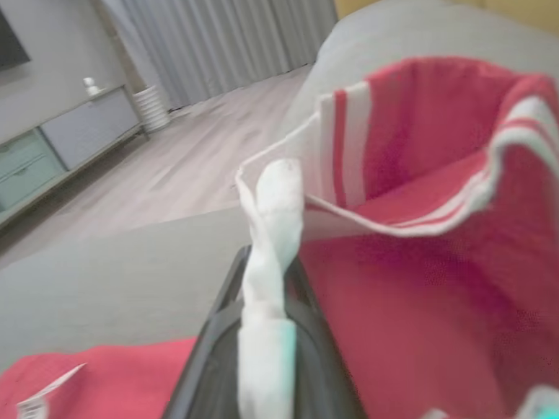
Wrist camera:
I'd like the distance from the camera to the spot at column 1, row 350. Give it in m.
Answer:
about 0.305 m
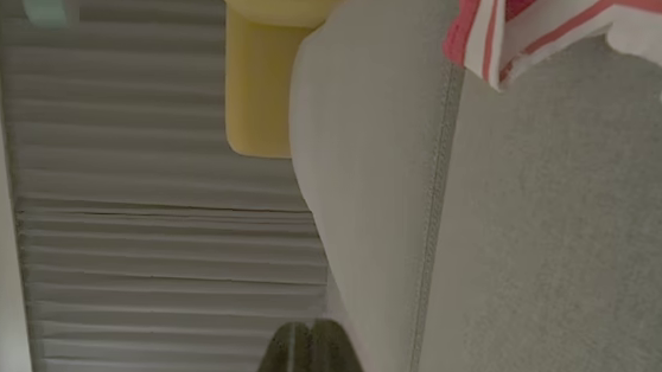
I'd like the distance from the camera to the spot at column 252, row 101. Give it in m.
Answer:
about 2.819 m
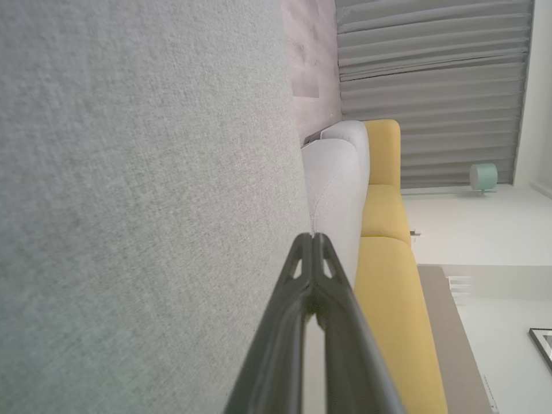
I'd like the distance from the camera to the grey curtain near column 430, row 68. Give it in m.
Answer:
about 2.979 m
